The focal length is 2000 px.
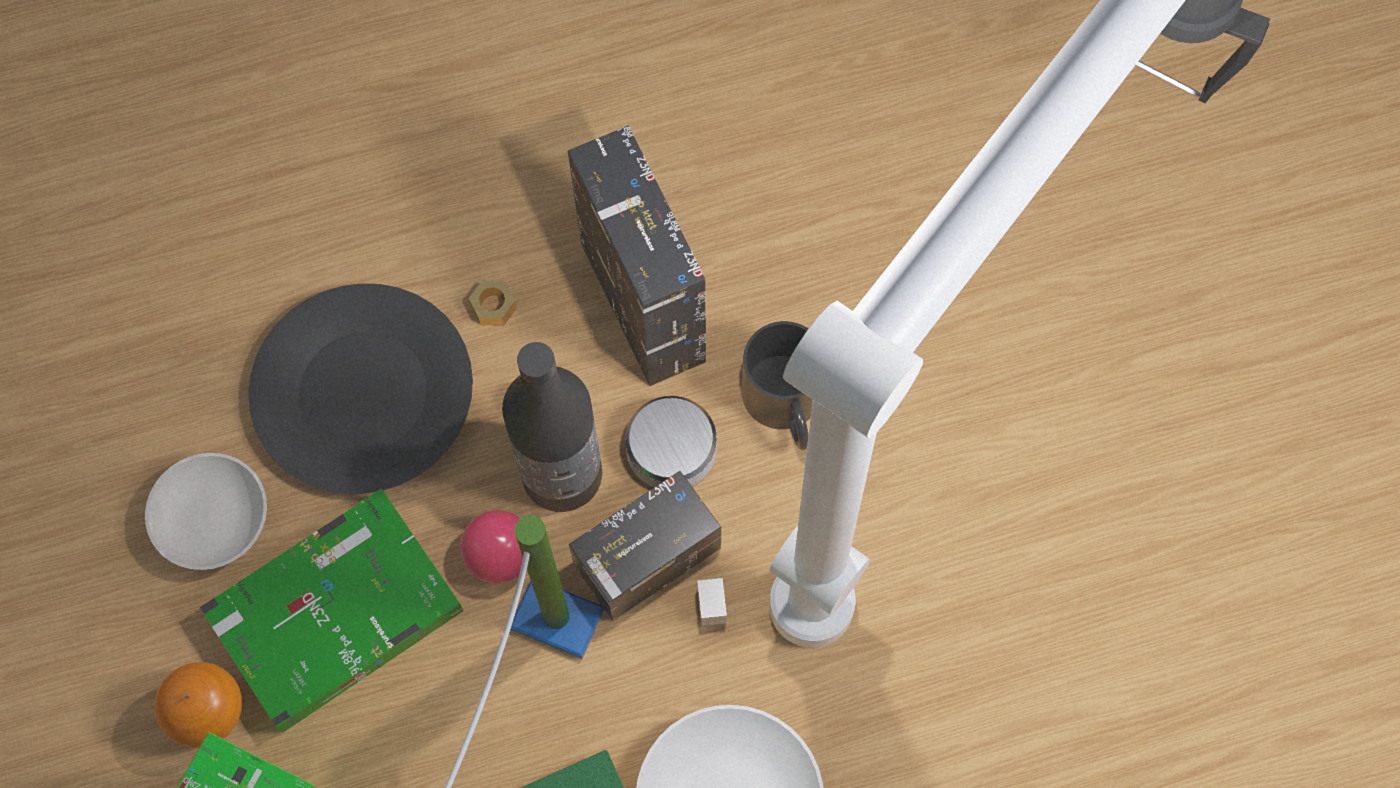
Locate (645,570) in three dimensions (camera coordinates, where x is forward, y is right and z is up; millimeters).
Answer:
(1763, -48, -156)

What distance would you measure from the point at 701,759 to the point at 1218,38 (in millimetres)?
898

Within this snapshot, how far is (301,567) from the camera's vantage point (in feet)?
5.936

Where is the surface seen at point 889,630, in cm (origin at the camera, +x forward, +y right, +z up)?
(181.8, 17.3, -21.5)

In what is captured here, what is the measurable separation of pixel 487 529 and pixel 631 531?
129 millimetres

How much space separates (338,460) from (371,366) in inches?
3.89

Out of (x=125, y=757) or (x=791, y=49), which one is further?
(x=791, y=49)

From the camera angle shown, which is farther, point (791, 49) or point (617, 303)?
point (791, 49)

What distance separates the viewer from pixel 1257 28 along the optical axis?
152.2 centimetres

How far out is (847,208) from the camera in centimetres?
196.1

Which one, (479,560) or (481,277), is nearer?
(479,560)

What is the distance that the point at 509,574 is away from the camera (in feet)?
5.877

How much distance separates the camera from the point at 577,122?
1994mm

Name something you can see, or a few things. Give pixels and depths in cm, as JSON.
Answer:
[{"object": "ball", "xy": [492, 547], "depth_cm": 177.8}, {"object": "bowl", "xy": [205, 511], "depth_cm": 185.5}]

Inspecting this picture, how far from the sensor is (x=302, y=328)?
190.7cm

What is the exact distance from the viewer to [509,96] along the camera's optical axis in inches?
78.91

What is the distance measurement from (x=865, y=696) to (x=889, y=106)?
59.7 cm

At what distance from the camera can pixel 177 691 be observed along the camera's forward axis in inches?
68.23
